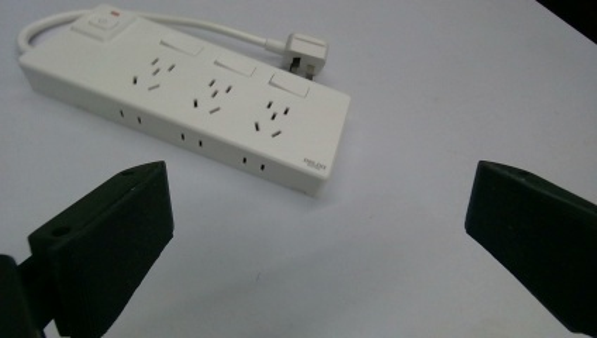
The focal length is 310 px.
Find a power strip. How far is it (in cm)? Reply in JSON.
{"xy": [192, 93], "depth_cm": 20.5}
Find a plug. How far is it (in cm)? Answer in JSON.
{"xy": [306, 52], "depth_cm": 24.7}
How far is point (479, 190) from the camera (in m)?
0.089
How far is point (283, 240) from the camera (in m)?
0.186
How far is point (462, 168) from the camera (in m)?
0.261
